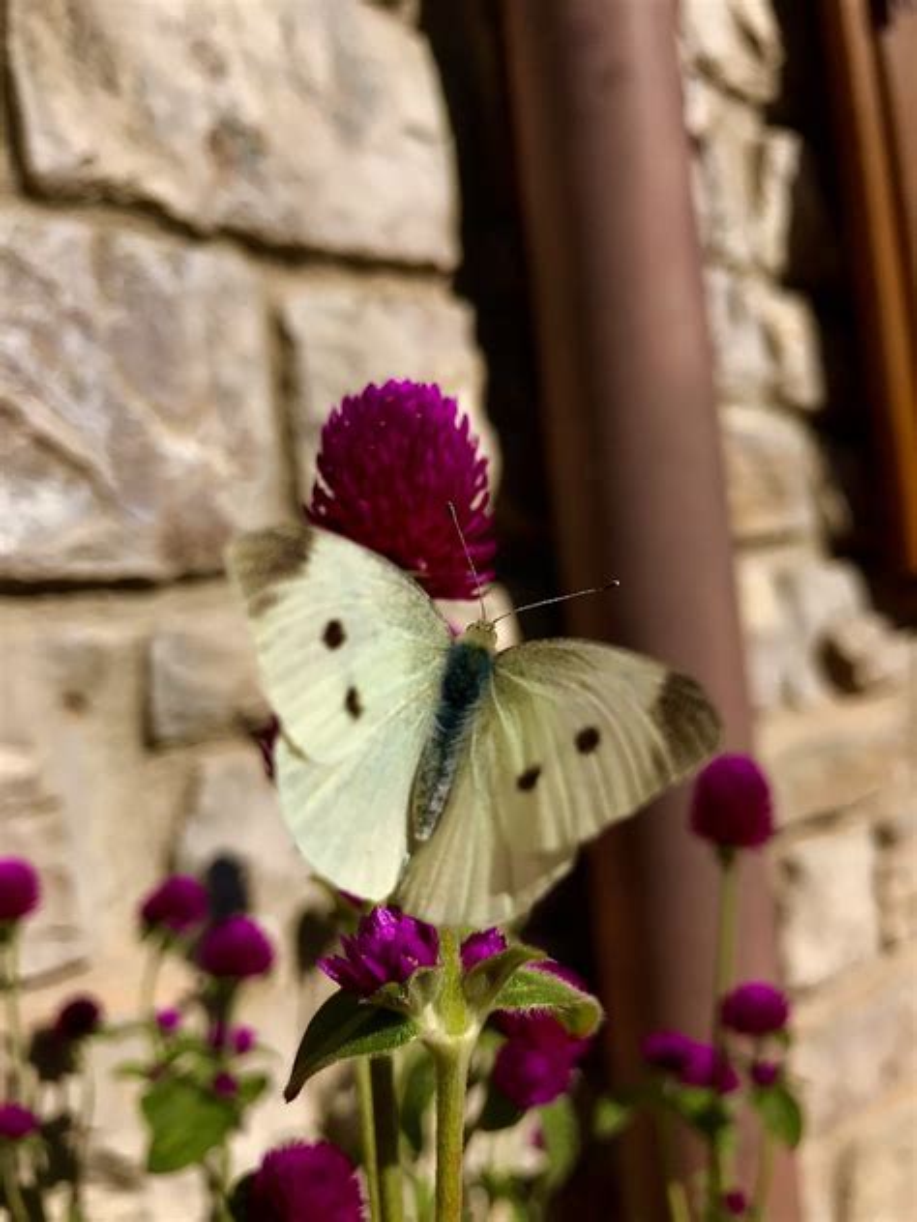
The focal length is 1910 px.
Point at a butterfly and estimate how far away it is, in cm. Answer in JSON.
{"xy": [445, 731], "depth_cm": 18.5}
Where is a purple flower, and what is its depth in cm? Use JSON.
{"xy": [407, 484], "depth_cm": 19.0}
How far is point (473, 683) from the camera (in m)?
0.189
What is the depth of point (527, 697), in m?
0.187
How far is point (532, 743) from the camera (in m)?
0.183
